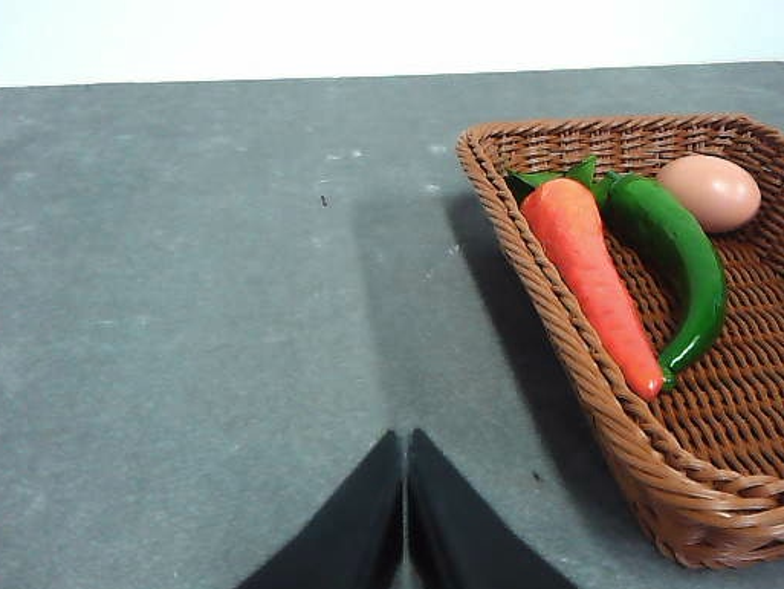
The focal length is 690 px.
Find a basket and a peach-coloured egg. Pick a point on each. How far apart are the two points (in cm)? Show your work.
Basket: pixel (579, 374), depth: about 23.5 cm
Peach-coloured egg: pixel (711, 190), depth: about 39.7 cm
Difference across the image: about 14.2 cm
Depth difference = 39.7 - 23.5 = 16.2 cm
Distance = sqrt(difference across the image^2 + depth difference^2) = sqrt(14.2^2 + 16.2^2) = 21.5 cm
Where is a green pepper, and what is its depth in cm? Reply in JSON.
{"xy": [679, 260], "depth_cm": 35.1}
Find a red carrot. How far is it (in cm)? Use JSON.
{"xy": [592, 273], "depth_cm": 32.5}
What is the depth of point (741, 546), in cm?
20.1
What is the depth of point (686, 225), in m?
0.36
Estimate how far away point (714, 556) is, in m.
0.21
